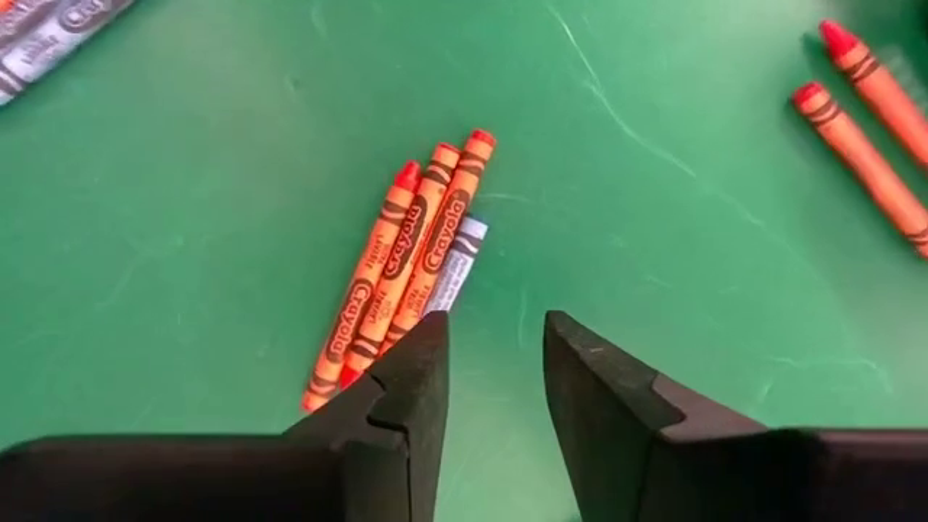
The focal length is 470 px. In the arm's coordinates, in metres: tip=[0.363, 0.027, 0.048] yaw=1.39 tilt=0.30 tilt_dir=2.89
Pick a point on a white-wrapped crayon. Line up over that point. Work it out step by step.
White-wrapped crayon: at (471, 231)
Where the gripper would land: (488, 301)
Gap right in the image ~ -0.006 m
Gap up in the image ~ 0.023 m
Image right, in the arm's axes = (cos(yaw), sin(yaw)) = (cos(1.39), sin(1.39)) = (0.180, 0.984)
Image up, in the arm's axes = (-sin(yaw), cos(yaw)) = (-0.984, 0.180)
Move = gap right * image right + gap up * image up = -0.006 * (0.180, 0.984) + 0.023 * (-0.984, 0.180) = (-0.024, -0.002) m
Target = tip + move = (0.363, 0.027) + (-0.024, -0.002) = (0.339, 0.025) m
Length of the move = sqrt((-0.024)**2 + (-0.002)**2) = 0.024 m
Lined up before moving (within 0.02 m)? 0.024 >= 0.02, so no
